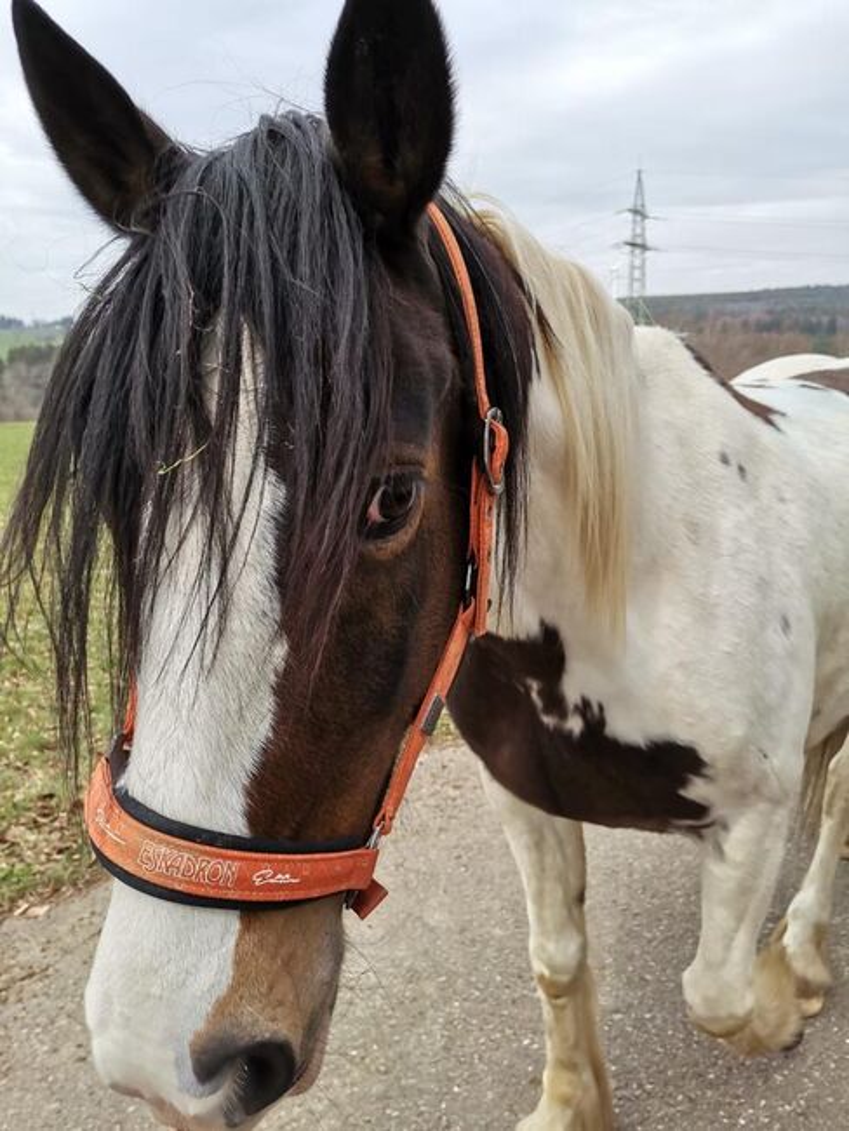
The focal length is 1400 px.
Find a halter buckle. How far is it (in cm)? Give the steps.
Location: (494, 449)
Opposite edges: (493, 406), (496, 495)
Size in the image = √((496 - 493)² + (495 - 406)²) = 89 px
Physical size ≈ 6.0 cm
Distance from the camera = focal length × physical size / size in the image = 1400 × 6.0 / 89 = 94.4 cm
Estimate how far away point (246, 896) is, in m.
0.836
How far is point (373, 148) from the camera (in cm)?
89.3
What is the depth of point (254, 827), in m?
0.844
